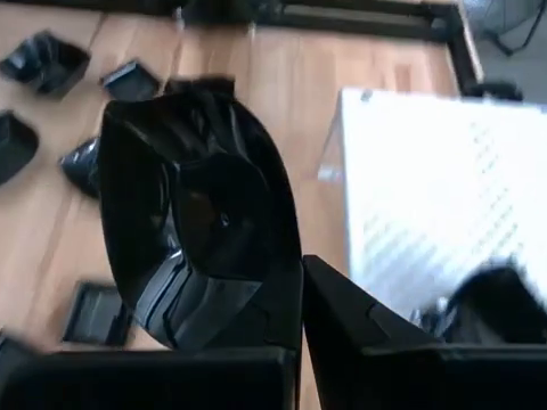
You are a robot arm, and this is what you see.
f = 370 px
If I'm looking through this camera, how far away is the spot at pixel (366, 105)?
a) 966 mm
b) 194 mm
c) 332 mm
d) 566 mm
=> c
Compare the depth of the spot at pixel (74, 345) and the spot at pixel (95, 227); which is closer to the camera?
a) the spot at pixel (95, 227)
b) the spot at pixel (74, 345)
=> b
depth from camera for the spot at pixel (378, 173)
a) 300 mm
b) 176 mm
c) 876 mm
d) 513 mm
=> a
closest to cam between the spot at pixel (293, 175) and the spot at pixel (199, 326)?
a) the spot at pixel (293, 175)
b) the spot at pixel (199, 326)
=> b
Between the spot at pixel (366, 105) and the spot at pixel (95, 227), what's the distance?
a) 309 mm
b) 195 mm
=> a
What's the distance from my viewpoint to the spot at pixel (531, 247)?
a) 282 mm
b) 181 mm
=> a
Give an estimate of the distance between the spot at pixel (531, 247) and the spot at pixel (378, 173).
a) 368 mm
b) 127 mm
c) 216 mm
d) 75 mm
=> b
